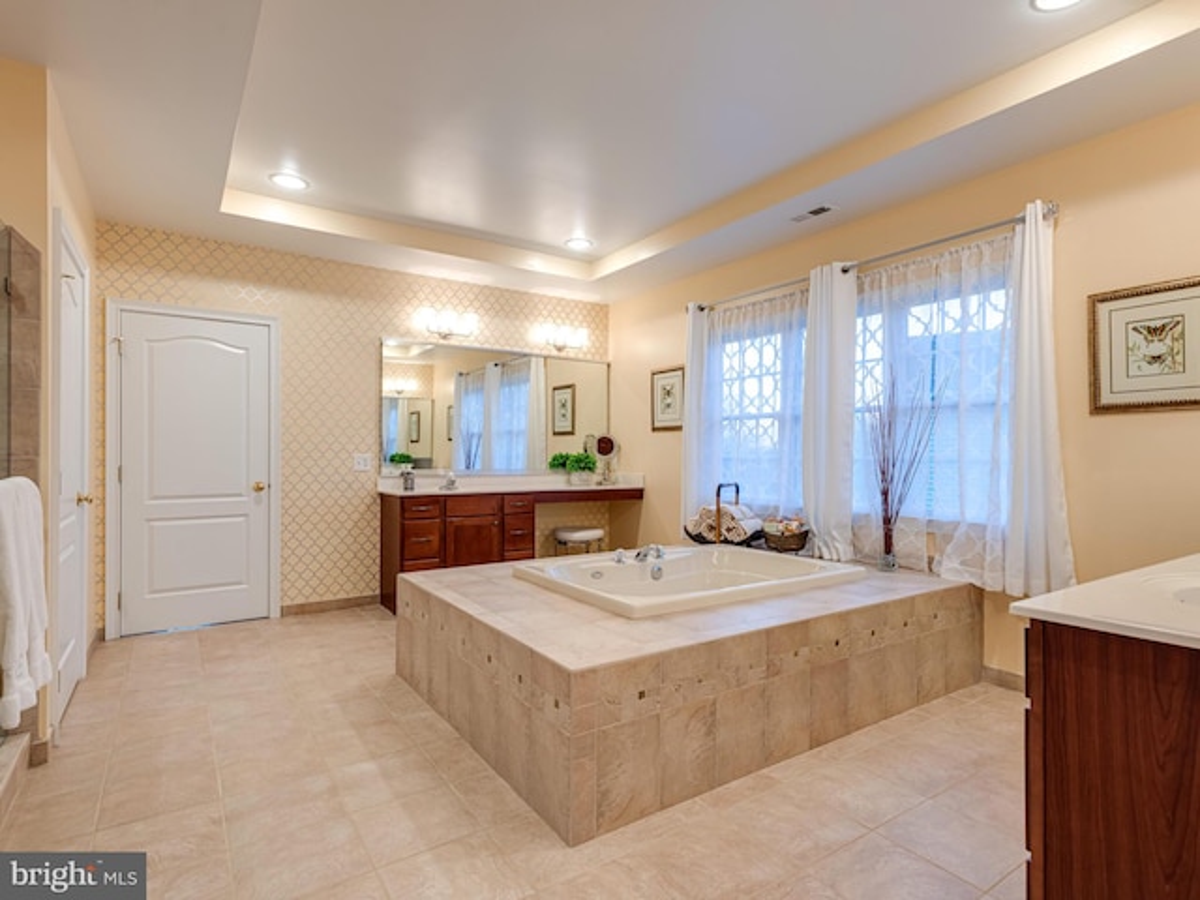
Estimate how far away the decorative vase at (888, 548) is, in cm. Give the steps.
Endpoints: (888, 518), (888, 571)
Physical span ≈ 29.0 cm
Span in pixels = 571 - 518 = 53 px
Focal length ≈ 640 px
Distance from the camera = focal length × physical span / span in pixels = 640 × 29.0 / 53 = 350.2 cm
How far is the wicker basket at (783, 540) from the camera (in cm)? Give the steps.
Endpoints: (763, 539), (808, 537)
Physical span ≈ 27.4 cm
Span in pixels = √((808 - 763)² + (539 - 537)²) = 45 px
Distance from the camera = focal length × physical span / span in pixels = 640 × 27.4 / 45 = 389.7 cm
